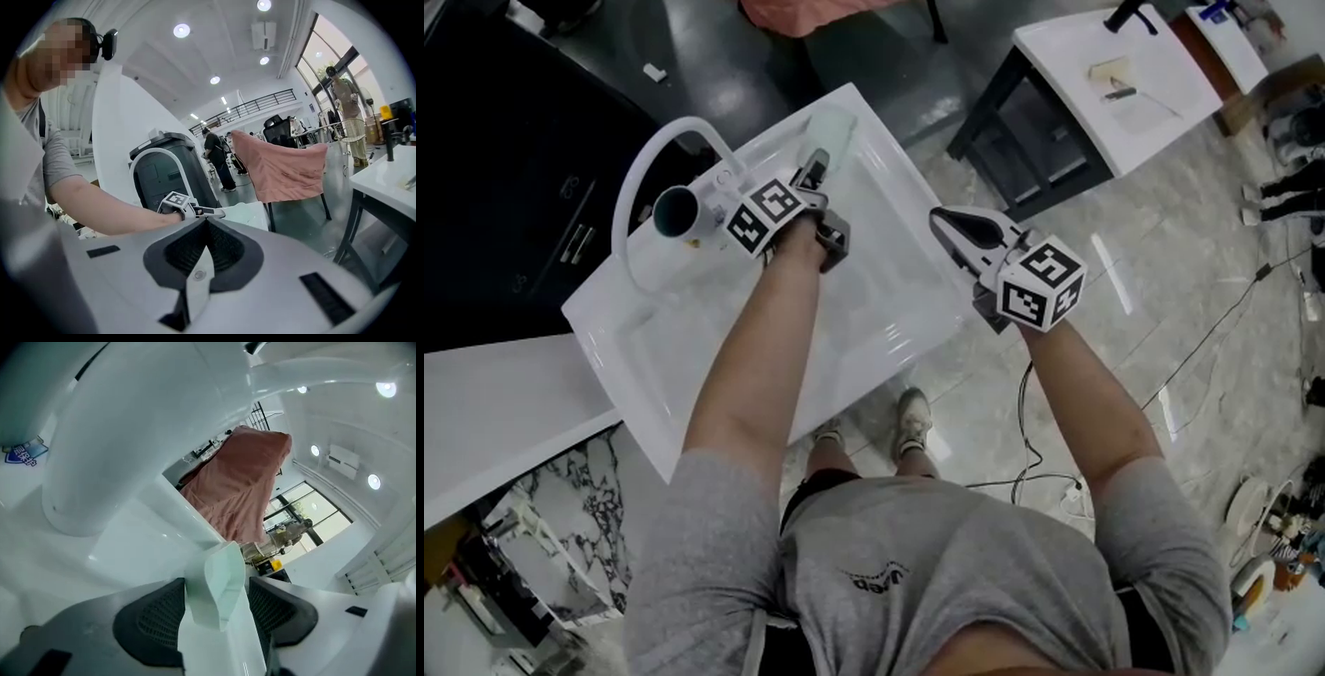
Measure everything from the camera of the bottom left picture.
(1) Which is further off, the surface at x=318, y=452 or the surface at x=317, y=479?
Solution: the surface at x=317, y=479
(2) How far away from the viewer does the surface at x=294, y=551 sit, in feet?
Solution: ~11.6 ft
(3) Distance of the surface at x=217, y=460 from the lens, in feet?
Solution: ~2.1 ft
(4) Of the surface at x=277, y=571 and the surface at x=279, y=430, which has the smaller depth?
Solution: the surface at x=277, y=571
